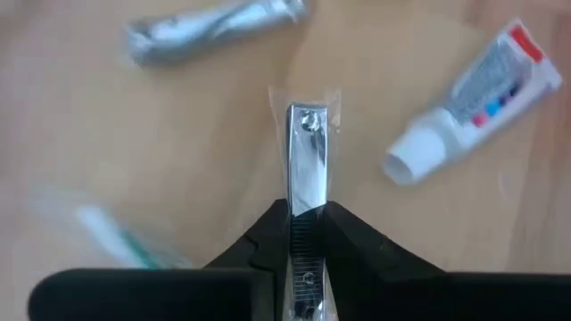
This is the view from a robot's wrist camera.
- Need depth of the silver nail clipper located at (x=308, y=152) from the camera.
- around 4.1 in
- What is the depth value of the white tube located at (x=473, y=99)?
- around 4.5 in
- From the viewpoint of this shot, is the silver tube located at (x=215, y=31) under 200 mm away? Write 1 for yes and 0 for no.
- 1
